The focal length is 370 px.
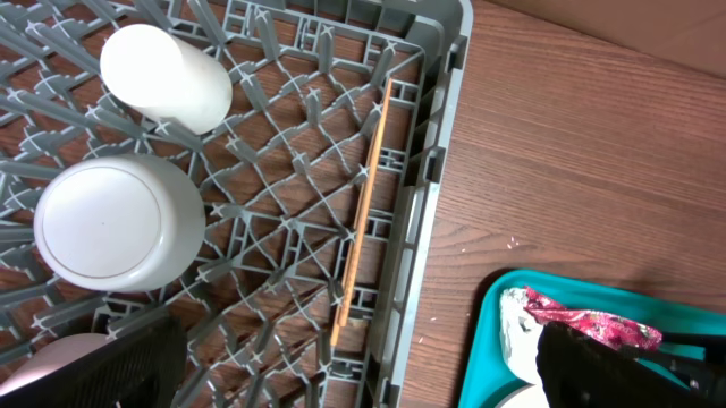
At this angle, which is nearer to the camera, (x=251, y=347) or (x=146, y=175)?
(x=146, y=175)

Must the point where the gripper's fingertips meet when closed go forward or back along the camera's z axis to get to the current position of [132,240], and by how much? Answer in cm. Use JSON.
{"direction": "forward", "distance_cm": 17.0}

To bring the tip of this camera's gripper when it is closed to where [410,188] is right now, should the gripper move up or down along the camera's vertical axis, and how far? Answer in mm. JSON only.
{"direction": "up", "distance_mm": 48}

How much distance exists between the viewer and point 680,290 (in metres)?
0.431

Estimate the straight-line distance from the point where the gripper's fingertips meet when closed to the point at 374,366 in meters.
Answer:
0.260

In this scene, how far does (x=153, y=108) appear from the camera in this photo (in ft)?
0.875

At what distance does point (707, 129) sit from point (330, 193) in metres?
0.463

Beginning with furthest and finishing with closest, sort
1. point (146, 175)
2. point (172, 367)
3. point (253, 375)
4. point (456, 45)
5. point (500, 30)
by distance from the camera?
point (500, 30) > point (253, 375) > point (456, 45) > point (146, 175) > point (172, 367)

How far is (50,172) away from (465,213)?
40.3 centimetres

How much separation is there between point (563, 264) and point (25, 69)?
1.913 ft

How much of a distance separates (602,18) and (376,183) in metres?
0.303

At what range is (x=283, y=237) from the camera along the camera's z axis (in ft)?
1.193

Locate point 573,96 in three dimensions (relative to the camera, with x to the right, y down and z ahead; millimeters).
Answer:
(242, -125, 424)

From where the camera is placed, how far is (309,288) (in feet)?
1.209

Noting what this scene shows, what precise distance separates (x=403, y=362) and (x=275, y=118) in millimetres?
256

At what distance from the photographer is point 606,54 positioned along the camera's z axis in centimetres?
43.1

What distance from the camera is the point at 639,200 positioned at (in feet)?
1.409

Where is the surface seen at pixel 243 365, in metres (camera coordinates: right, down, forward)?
(-0.117, 0.155, 0.353)

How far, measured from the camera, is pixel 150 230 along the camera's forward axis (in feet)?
0.880

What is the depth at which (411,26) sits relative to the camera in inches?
13.89

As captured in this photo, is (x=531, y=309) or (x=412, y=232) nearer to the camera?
(x=412, y=232)

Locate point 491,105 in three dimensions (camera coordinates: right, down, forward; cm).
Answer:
(14.2, -11.1, 41.1)

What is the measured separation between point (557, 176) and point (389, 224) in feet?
0.674

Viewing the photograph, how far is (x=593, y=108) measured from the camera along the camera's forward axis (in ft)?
1.400

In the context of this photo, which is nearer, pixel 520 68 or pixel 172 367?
pixel 172 367

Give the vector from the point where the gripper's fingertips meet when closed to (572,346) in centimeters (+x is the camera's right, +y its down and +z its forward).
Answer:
(4.7, -0.2, -1.4)

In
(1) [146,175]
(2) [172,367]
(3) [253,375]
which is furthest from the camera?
(3) [253,375]
